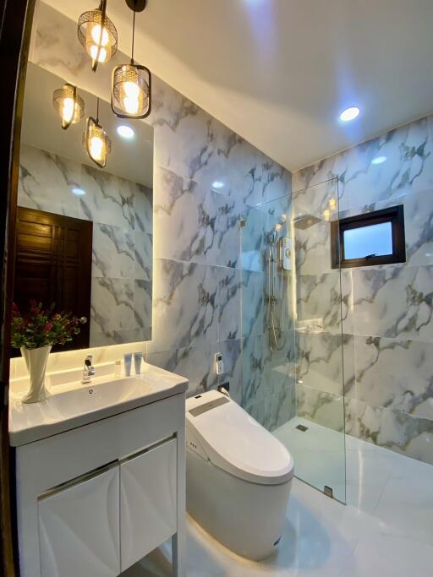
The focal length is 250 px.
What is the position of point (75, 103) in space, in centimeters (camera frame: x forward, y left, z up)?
(122, 69, 91)

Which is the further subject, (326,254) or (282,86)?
(326,254)

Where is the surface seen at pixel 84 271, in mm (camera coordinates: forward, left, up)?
(1262, 667, 86)

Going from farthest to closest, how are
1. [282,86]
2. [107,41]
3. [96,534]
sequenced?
[282,86]
[107,41]
[96,534]

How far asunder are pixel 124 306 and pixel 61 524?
88 centimetres

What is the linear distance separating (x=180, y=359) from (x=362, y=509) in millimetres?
1406

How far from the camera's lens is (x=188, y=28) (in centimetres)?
129

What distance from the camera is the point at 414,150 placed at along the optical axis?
1936mm

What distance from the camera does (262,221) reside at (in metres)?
2.24

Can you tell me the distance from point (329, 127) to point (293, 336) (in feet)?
6.01

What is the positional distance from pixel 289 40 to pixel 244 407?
2.42 m

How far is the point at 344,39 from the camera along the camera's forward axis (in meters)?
1.34

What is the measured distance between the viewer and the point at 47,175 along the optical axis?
1.14 meters

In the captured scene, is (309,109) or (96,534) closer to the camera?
(96,534)

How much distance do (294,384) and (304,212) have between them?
66.0 inches

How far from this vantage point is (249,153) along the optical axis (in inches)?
86.3

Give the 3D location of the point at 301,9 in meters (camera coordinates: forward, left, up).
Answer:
(1.21, -0.41, 1.35)

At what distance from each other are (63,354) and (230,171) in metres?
1.72

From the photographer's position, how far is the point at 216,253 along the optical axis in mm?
1849

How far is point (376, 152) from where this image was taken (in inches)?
83.5

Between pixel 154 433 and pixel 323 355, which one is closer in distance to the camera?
pixel 154 433

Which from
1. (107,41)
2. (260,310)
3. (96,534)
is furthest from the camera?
(260,310)

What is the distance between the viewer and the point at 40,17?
3.72 feet
